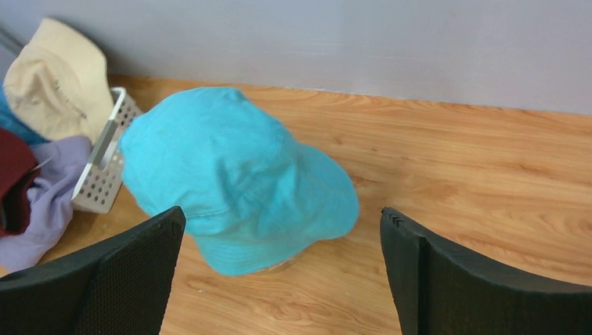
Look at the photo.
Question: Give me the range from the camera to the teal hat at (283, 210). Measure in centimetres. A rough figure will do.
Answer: 30 cm, roughly.

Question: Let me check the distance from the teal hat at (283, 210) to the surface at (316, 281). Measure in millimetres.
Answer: It's about 168 mm.

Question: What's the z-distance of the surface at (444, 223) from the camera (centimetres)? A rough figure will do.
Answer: The camera is 42 cm from the surface at (444, 223).

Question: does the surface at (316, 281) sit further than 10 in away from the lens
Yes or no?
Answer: Yes.

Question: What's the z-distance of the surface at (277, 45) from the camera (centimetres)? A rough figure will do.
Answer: 50 cm.

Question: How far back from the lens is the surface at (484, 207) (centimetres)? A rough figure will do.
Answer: 41 cm or so.

